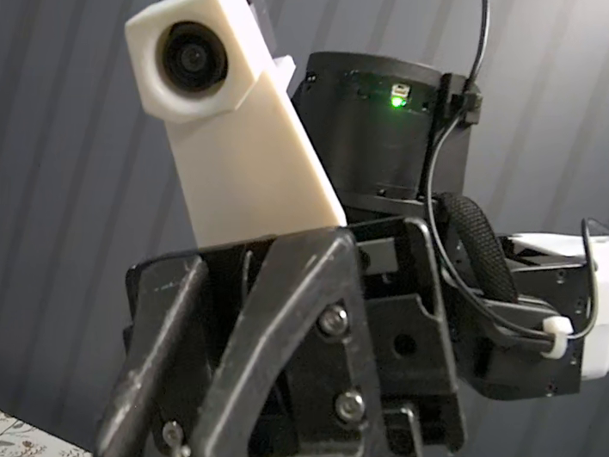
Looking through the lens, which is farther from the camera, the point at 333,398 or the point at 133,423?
the point at 333,398

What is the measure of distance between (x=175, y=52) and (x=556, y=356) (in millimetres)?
203

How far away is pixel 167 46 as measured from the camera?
0.166m

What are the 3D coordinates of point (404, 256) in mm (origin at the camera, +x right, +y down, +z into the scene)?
(29, 8, 194)

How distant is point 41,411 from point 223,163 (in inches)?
25.09

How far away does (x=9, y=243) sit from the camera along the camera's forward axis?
66.5cm

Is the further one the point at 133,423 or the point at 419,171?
the point at 419,171

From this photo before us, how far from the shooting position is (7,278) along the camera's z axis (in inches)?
26.37

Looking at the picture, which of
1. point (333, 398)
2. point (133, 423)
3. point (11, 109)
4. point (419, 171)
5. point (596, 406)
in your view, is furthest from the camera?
point (596, 406)

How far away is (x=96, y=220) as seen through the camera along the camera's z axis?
2.181 ft

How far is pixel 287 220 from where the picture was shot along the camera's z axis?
0.184 m

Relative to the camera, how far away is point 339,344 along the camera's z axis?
0.540ft

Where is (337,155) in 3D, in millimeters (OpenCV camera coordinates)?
(11, -28, 246)

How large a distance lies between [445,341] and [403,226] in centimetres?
3.4

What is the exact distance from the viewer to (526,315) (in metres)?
0.271

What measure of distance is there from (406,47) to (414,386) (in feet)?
1.724

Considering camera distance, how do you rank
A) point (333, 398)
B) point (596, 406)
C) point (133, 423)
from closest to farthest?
point (133, 423) < point (333, 398) < point (596, 406)

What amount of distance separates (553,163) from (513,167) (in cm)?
3.9

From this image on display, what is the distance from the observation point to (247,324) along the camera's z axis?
5.52 inches

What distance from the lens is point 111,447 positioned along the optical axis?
113 mm

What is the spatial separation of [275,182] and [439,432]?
0.286ft

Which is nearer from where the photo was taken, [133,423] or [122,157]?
[133,423]

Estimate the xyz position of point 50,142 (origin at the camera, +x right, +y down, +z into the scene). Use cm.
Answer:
(-30.9, -9.7, 65.4)
